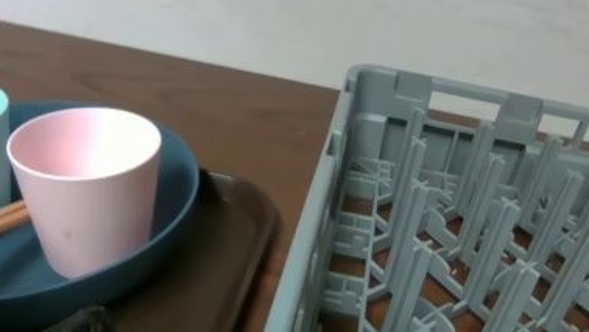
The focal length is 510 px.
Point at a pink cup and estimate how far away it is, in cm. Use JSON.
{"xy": [83, 150], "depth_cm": 30.3}
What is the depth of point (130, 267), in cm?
26.8
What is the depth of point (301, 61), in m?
0.599
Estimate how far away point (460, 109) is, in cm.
60.7
